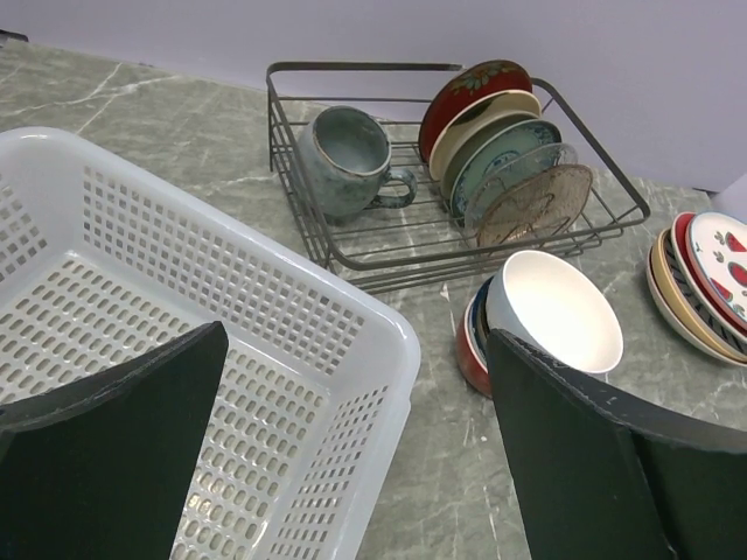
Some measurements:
Going 0.14 meters along the direction the fingers point: short of the mug at (343, 145) still?
Answer:
yes
Relative to my gripper, is the mug at (343, 145) on the left or the right?
Answer:
Relative to the end effector, the mug at (343, 145) falls on the left.
In this picture, the bowl at (543, 300) is left of the gripper or right?
Answer:
In this image, the bowl at (543, 300) sits on the gripper's right.
Given the gripper's current pointing direction, how far ahead of the fingertips is the bowl at (543, 300) in m? No need to be exact.
Answer:
Along where the gripper points, the separation between its tips and the bowl at (543, 300) is 0.17 meters.
